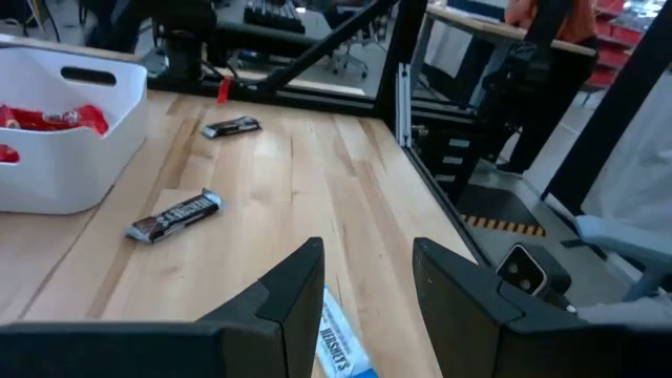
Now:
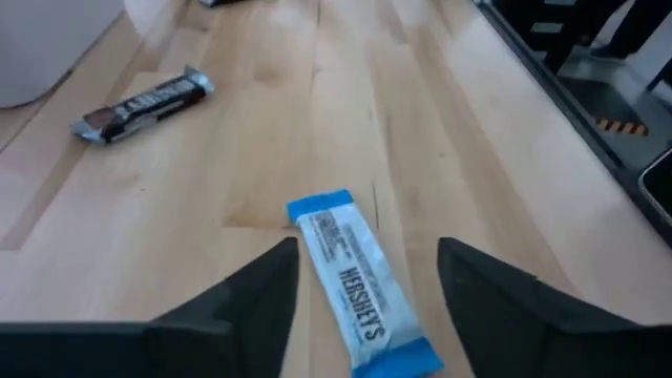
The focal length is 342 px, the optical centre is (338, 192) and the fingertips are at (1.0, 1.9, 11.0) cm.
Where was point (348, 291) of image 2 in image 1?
[326, 342]
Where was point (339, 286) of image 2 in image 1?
[321, 339]
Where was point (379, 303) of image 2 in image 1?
[345, 349]
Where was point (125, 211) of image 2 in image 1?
[171, 292]
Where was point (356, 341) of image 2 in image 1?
[332, 372]
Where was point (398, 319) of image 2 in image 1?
[357, 357]
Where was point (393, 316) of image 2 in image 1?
[354, 356]
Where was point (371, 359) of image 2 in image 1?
out of view
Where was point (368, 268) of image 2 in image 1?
[337, 328]
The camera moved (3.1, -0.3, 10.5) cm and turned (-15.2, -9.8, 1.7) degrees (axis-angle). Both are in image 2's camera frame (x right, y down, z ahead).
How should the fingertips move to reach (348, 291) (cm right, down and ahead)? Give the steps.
In image 1: (326, 342)
Lens distortion: small
Without the rotation = (326, 342) rotated by (15.2, 9.8, -1.7) degrees = (387, 243)
Shift in y = 243 − 291 = -48 px
Pixels from centre = 243 − 192 = 51 px
Depth = (focal length × move down − pixels from centre × move ahead) ÷ shift = (342 × (-0.3) − 51 × 10.5) ÷ (-48) = (-102.6 − 535.5) ÷ (-48) = -638.1 ÷ (-48) = 13.3 cm
Right of the camera = (x − centre x) × depth ÷ focal length = (348 − 338) × 13.3 ÷ 342 = 0.4 cm
Down from the camera = (y − centre y) × depth ÷ focal length = (291 − 192) × 13.3 ÷ 342 = 3.9 cm
Offset = (right, down, depth) − fingertips = (0.4, 3.9, 13.3) − (1.0, 1.9, 11.0) = (-0.6, 2.0, 2.3) cm
Between the fingers? no
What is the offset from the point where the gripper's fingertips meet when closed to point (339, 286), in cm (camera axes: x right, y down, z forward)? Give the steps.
In image 1: (321, 339)
Lens distortion: small
Without the rotation = (321, 339) rotated by (15.2, 9.8, -1.7) degrees = (382, 240)
Shift in y = 240 − 286 = -46 px
Pixels from centre = 240 − 192 = 48 px
Depth = (focal length × move down − pixels from centre × move ahead) ÷ shift = (342 × (-0.3) − 48 × 10.5) ÷ (-46) = (-102.6 − 504) ÷ (-46) = -606.6 ÷ (-46) = 13.2 cm
Right of the camera = (x − centre x) × depth ÷ focal length = (339 − 338) × 13.2 ÷ 342 = 0.0 cm
Down from the camera = (y − centre y) × depth ÷ focal length = (286 − 192) × 13.2 ÷ 342 = 3.6 cm
Offset = (right, down, depth) − fingertips = (0.0, 3.6, 13.2) − (1.0, 1.9, 11.0) = (-1.0, 1.7, 2.2) cm
Between the fingers? no
